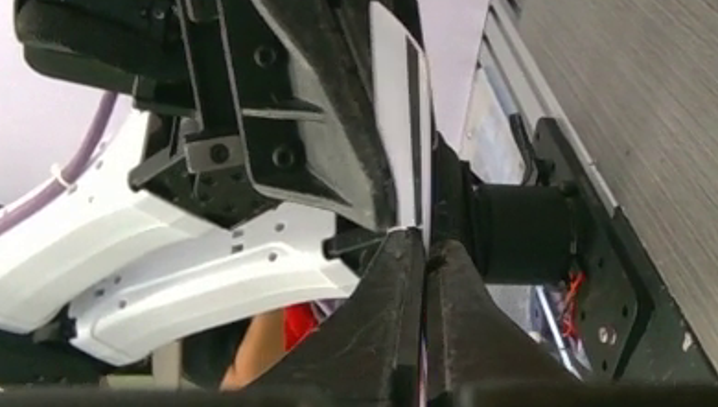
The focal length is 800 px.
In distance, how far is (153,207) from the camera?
389 millimetres

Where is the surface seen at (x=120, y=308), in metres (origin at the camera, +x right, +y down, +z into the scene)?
(-0.137, 0.060, 0.485)

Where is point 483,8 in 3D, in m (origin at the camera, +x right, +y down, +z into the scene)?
(0.114, -0.177, 0.708)

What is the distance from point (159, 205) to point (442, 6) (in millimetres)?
399

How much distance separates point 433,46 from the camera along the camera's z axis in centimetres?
72.6

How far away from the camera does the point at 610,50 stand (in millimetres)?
462

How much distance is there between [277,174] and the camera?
233 mm

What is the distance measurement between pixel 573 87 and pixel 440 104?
25.0cm

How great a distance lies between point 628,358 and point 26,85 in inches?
21.95

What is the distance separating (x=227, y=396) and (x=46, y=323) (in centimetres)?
48.7

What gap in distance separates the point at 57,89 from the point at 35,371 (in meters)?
0.309

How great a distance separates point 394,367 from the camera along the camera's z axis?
8.5cm

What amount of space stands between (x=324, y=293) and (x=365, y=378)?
0.377 meters

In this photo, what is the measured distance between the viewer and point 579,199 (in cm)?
47.9

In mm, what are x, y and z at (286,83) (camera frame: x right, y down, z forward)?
(-20, -34, 228)

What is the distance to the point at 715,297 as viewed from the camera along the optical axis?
13.52 inches

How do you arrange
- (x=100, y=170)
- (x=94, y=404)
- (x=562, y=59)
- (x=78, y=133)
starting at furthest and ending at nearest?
(x=78, y=133) → (x=562, y=59) → (x=100, y=170) → (x=94, y=404)

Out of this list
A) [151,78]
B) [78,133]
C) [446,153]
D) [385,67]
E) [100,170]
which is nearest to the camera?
[385,67]

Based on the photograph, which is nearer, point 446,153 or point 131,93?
point 131,93

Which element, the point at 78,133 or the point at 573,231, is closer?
the point at 573,231

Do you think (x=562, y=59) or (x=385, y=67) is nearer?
(x=385, y=67)

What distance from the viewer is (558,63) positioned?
549 millimetres

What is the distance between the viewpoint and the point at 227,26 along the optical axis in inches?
8.92
